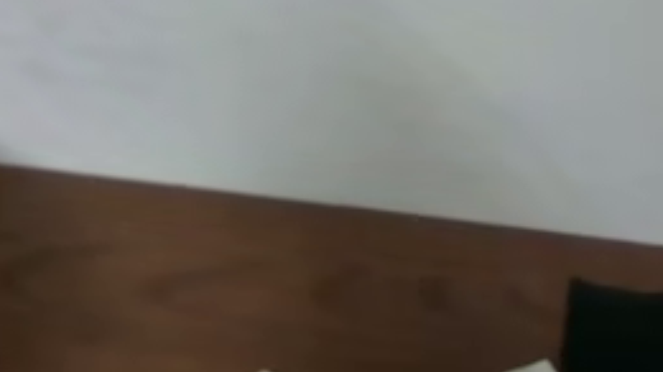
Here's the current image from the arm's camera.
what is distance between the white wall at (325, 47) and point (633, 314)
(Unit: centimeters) Approximately 36.0 centimeters
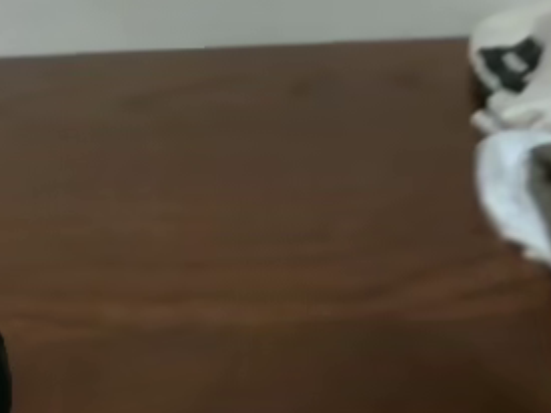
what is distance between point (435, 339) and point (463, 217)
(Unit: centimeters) Approximately 9.7 centimeters
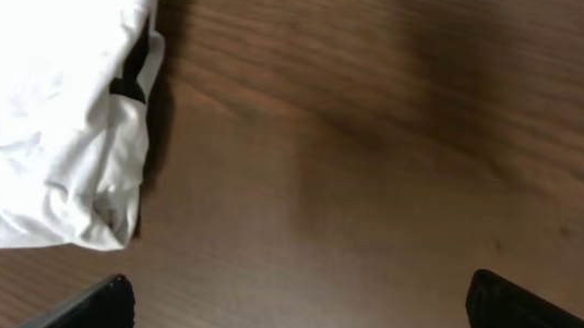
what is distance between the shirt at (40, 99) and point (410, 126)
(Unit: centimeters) Approximately 21.3 centimeters
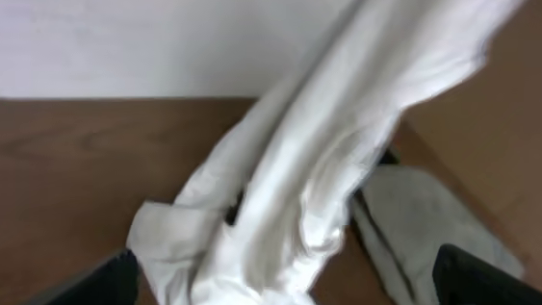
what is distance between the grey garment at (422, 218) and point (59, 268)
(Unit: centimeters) Approximately 51.8 centimeters
